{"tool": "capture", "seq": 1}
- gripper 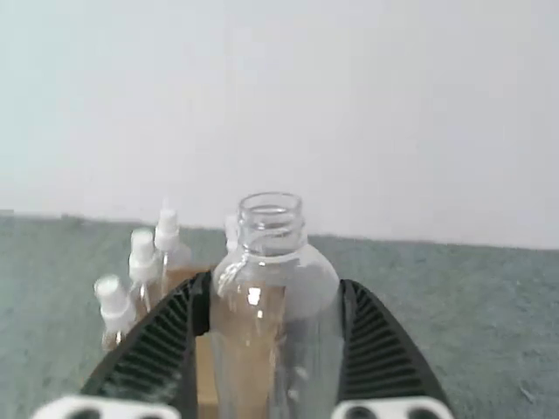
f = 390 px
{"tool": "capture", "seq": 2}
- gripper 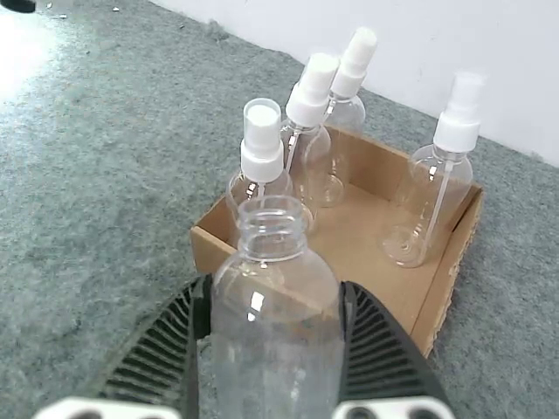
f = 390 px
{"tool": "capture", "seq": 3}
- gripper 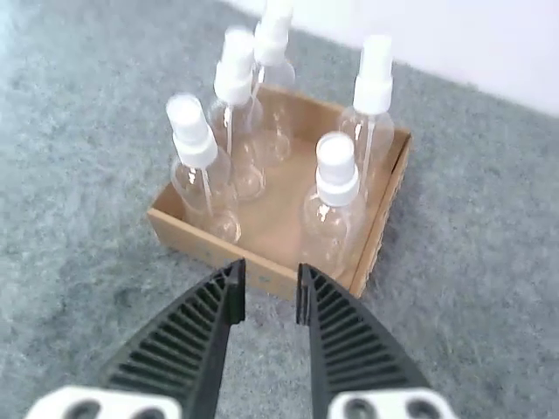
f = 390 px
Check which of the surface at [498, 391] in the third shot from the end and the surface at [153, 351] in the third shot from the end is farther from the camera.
the surface at [498, 391] in the third shot from the end
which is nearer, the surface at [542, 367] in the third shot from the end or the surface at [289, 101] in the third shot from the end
Should be the surface at [542, 367] in the third shot from the end.
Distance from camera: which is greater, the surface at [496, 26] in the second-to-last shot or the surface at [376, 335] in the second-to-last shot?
The surface at [496, 26] in the second-to-last shot sits farther back.
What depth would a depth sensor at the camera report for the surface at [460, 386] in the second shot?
Around 25.8 cm.
